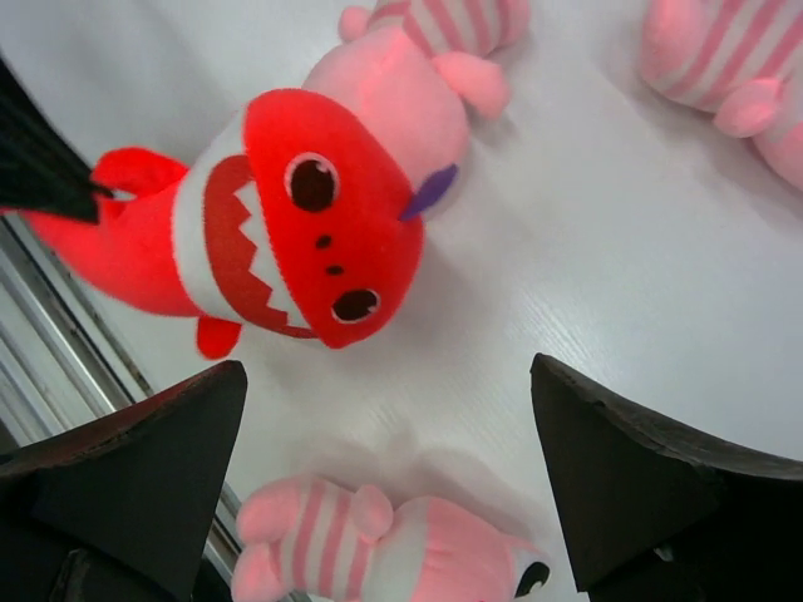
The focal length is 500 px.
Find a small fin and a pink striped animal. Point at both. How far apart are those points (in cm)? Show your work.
Small fin: pixel (216, 335), depth ≈ 28.3 cm
Pink striped animal: pixel (316, 538), depth ≈ 30.8 cm
Difference across the image ≈ 13.9 cm
Depth difference = 30.8 - 28.3 = 2.5 cm
Distance = √(difference across the image² + depth difference²) = √(13.9² + 2.5²) = 14.1 cm
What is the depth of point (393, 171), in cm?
23.4
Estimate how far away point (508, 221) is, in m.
0.36
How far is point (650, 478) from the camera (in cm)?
7.6
